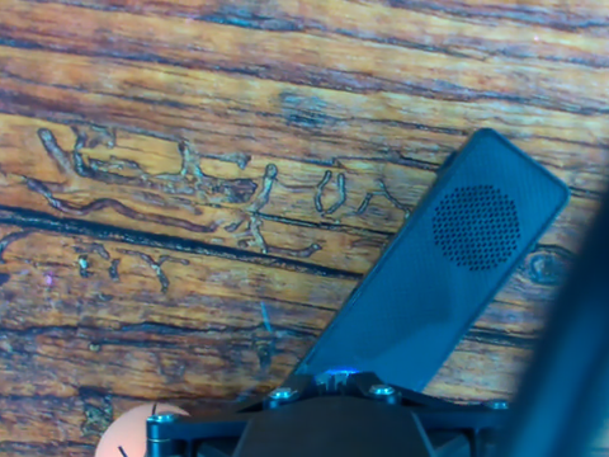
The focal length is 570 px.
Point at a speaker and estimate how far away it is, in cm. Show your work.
Pixel: (492, 202)
Endpoints: (388, 246), (479, 315)
Size in the image = √((479 - 388)² + (315 - 246)²) = 114 px
True size ≈ 5.9 cm
Depth = focal length · true size / size in the image = 570 · 5.9 / 114 = 29.5 cm
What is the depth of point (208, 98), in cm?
32.8
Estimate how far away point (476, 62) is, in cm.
33.4
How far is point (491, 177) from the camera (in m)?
0.286
